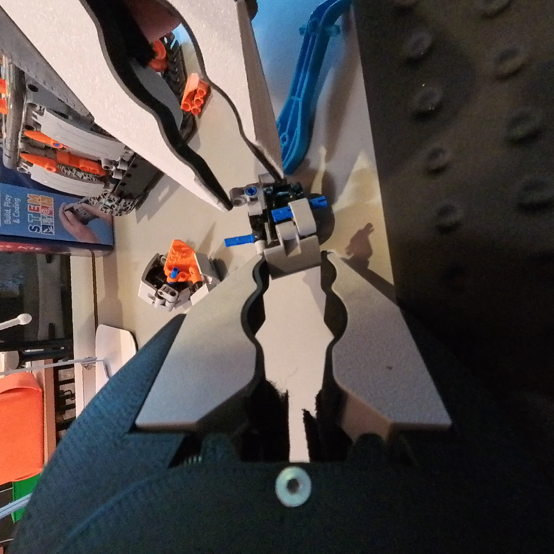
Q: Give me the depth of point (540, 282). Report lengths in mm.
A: It's roughly 80 mm from the lens.
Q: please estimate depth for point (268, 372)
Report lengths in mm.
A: Estimated at 195 mm.
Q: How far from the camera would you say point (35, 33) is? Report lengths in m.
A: About 0.111 m.
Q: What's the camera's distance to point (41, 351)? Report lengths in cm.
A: Roughly 136.9 cm from the viewpoint.
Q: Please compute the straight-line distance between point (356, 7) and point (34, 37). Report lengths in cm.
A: About 12.8 cm.
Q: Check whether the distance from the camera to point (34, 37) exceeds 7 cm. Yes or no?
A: Yes.
